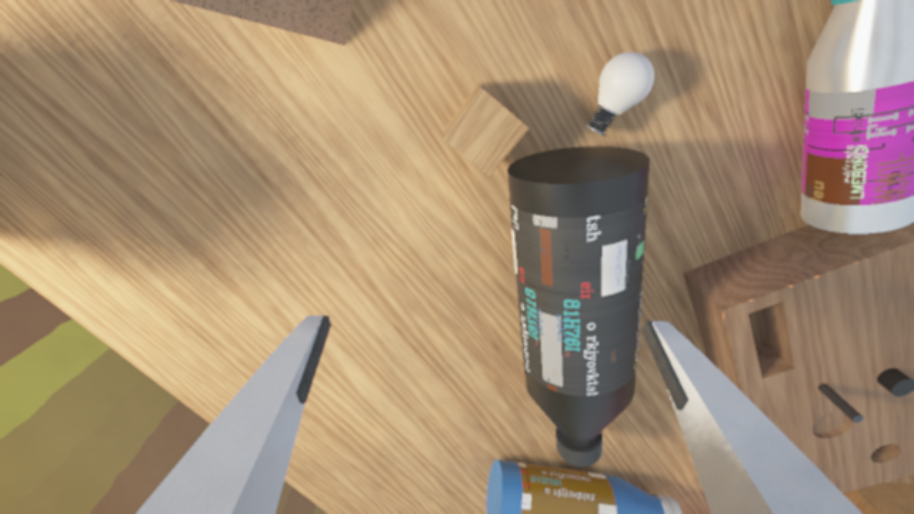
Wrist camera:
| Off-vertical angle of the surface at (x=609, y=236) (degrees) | 79 |
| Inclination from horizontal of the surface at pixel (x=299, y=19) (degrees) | 56 |
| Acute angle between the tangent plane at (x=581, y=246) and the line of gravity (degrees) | 80 |
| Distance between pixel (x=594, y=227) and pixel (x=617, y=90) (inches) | 3 |
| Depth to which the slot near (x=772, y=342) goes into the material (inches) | 1 |
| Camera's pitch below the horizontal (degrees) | 64 |
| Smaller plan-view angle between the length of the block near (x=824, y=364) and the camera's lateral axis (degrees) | 64 |
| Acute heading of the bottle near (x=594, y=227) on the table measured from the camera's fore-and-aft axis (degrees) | 8 |
